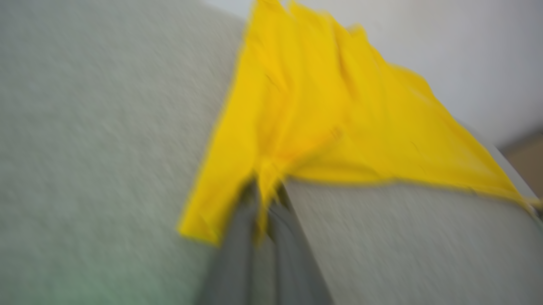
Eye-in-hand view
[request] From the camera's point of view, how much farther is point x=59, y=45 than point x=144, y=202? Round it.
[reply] about 0.03 m
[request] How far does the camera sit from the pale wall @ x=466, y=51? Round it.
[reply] about 0.48 m
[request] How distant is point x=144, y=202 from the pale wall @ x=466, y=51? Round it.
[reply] about 0.71 m
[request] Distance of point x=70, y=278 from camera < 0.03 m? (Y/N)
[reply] N
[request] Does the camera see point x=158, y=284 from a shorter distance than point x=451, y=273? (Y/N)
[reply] Y
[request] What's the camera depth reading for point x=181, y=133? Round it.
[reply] about 0.11 m
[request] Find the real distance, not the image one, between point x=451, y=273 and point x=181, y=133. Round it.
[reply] about 0.18 m
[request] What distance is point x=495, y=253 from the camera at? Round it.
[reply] about 0.16 m
